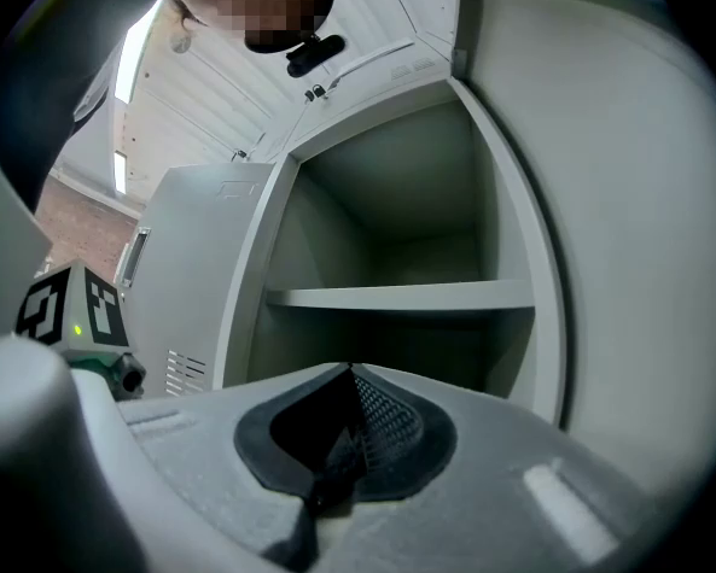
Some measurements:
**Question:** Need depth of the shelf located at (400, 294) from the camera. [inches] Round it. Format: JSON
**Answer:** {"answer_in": 6}

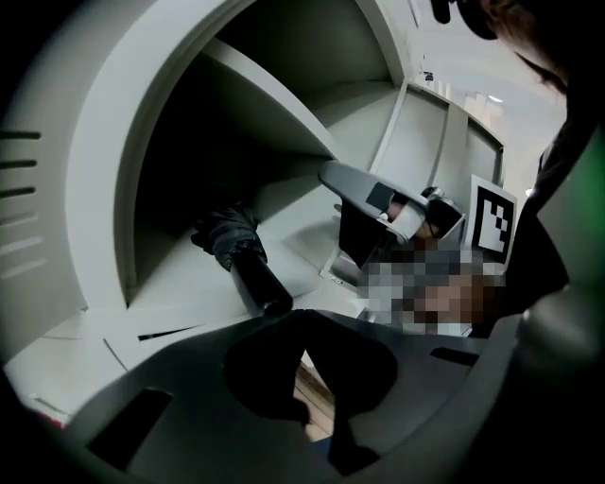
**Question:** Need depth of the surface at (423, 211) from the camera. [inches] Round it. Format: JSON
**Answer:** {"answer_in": 4}

